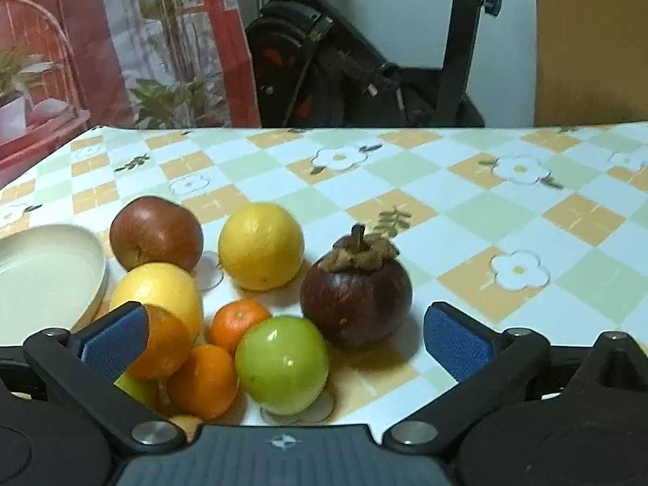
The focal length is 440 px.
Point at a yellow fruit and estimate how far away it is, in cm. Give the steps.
Pixel: (262, 240)
Opposite edges: (260, 202), (260, 290)
Size in pixels = 290 - 202 = 88 px
Physical size ≈ 5.6 cm
Distance from the camera = focal length · physical size / size in pixels = 440 · 5.6 / 88 = 28.0 cm
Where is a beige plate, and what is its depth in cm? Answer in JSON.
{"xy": [38, 278], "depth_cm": 33.0}
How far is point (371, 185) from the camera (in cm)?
38.5
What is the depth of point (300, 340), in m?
0.200
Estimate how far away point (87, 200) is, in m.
0.456
